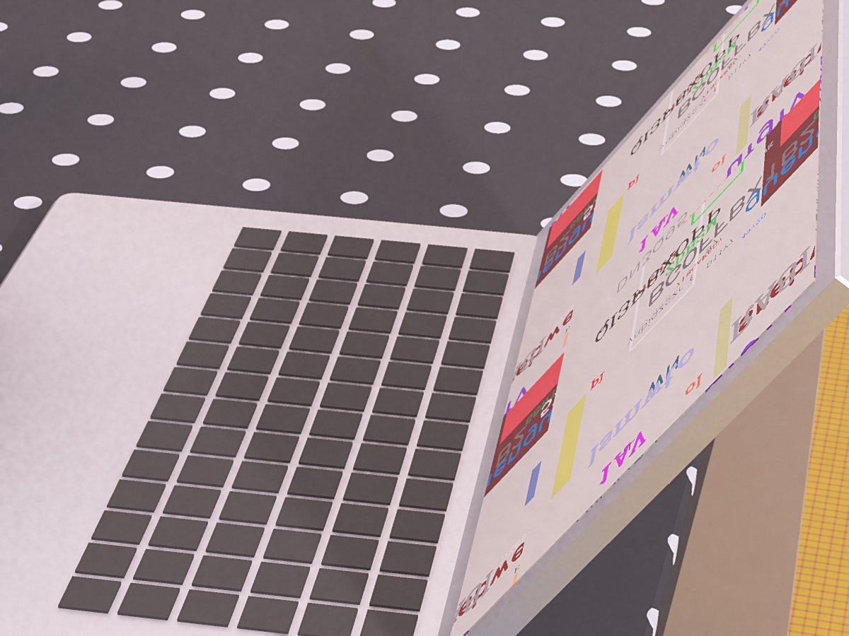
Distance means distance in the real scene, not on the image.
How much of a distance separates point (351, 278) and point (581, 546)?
0.911ft

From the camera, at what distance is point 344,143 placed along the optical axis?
107.9 centimetres

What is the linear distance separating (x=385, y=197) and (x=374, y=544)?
279mm

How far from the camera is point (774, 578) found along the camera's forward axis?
5.744 ft

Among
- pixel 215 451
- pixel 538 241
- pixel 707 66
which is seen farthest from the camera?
pixel 538 241

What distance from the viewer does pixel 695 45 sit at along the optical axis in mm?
1187

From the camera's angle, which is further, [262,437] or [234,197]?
[234,197]

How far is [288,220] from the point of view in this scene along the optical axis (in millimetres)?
986

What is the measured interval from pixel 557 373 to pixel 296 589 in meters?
0.121

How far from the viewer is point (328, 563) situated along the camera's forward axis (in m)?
0.774

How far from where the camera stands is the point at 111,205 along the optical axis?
3.258ft

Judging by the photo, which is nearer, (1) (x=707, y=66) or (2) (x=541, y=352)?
(2) (x=541, y=352)

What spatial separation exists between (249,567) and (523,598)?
112mm

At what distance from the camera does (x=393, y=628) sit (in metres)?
0.744

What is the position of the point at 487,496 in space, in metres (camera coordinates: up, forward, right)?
(-0.059, 0.792, 0.021)

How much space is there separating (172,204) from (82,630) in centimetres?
29.2

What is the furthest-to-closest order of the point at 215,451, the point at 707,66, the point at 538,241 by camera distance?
1. the point at 538,241
2. the point at 707,66
3. the point at 215,451

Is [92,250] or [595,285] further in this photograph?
[92,250]

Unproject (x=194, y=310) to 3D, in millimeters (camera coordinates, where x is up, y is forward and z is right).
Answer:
(3, 918, -88)

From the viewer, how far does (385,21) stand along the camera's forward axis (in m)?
1.204

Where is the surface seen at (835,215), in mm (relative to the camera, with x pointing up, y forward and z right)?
(28, 664, 113)

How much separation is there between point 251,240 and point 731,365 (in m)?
0.346

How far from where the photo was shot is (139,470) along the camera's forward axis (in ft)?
2.684
